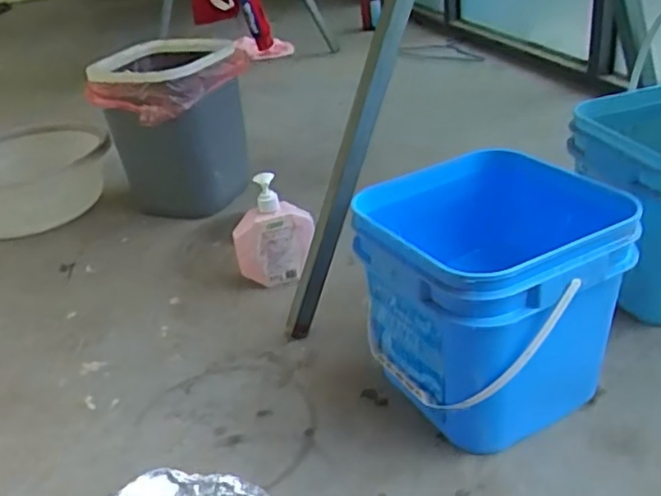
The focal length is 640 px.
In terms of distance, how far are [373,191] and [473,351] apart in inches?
9.25

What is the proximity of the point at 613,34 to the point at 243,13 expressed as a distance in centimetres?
118.6

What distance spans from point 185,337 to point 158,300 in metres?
0.137

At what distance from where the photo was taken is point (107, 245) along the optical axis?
125.4 cm

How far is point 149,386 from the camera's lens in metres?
0.829

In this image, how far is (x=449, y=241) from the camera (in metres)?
0.812

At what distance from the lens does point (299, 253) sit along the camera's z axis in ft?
3.307

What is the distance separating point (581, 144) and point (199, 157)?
68.6 cm

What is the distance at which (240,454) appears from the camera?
721 millimetres

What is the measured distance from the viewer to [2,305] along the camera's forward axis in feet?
3.319

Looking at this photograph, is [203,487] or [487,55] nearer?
[203,487]

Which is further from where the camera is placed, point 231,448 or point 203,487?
point 231,448

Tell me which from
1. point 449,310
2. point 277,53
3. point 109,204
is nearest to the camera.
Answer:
point 449,310

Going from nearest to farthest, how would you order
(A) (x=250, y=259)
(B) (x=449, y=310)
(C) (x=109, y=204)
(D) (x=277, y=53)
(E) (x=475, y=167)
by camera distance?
(B) (x=449, y=310) → (E) (x=475, y=167) → (A) (x=250, y=259) → (C) (x=109, y=204) → (D) (x=277, y=53)

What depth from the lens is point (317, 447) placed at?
0.728 m

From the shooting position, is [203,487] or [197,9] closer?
[203,487]

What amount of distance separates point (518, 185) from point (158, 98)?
660mm

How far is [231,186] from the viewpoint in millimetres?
1241

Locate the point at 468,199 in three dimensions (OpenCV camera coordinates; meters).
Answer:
(0.176, -0.062, 0.818)

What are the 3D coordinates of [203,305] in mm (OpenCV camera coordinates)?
(-200, 90, 1007)

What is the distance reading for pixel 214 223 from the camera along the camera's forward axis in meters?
1.253

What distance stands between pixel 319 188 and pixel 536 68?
43.16 inches

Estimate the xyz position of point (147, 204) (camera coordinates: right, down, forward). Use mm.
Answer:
(-375, -90, 1312)
